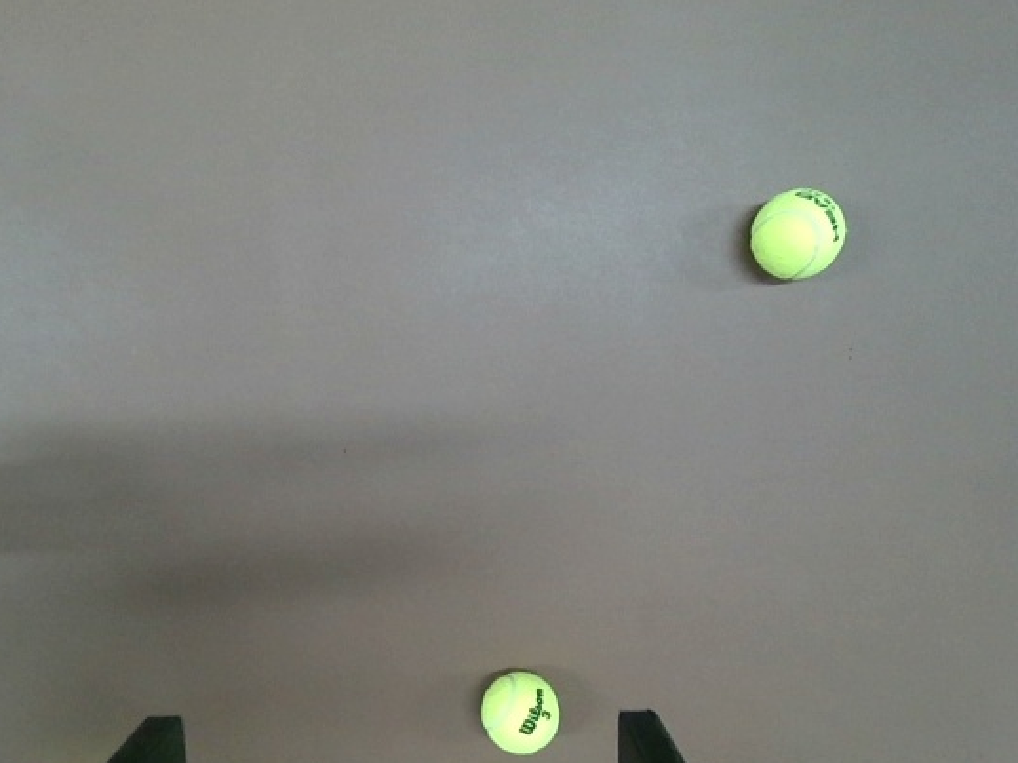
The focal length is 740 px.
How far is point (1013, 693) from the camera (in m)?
0.663
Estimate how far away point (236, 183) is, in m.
0.598
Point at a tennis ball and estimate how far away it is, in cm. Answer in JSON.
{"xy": [800, 223], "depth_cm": 53.7}
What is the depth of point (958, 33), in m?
0.557
